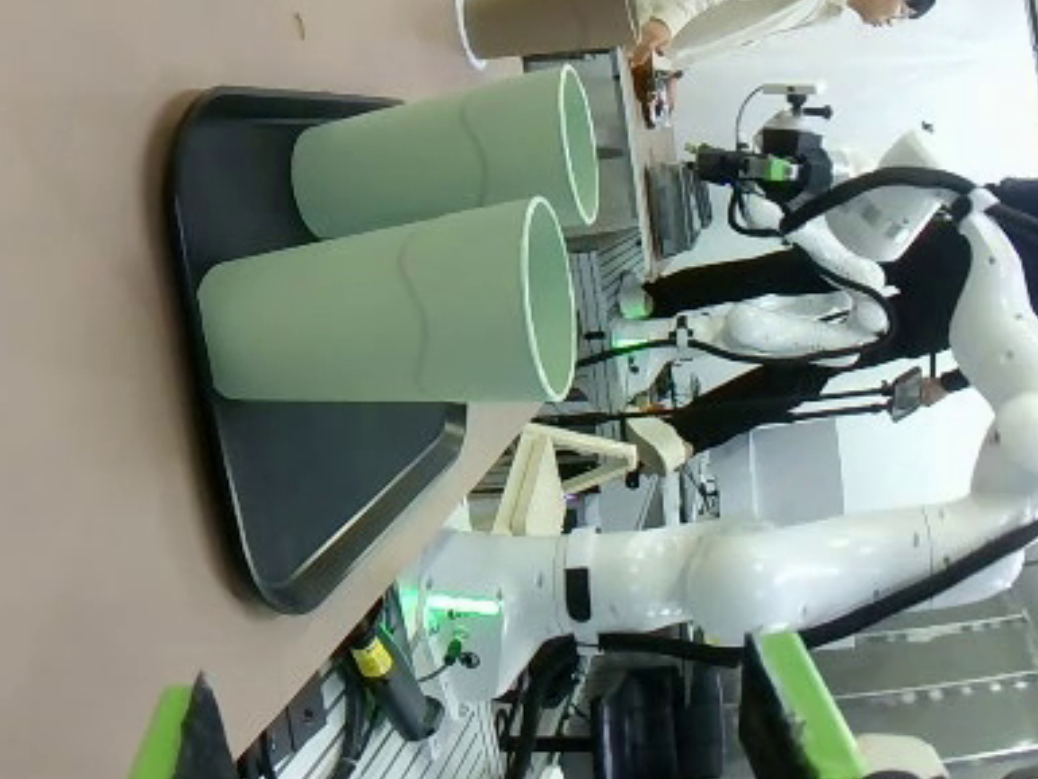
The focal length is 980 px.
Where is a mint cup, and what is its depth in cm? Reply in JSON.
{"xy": [440, 311], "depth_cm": 36.9}
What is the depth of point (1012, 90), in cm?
378.5
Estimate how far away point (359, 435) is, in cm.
60.4
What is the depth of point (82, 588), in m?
0.33
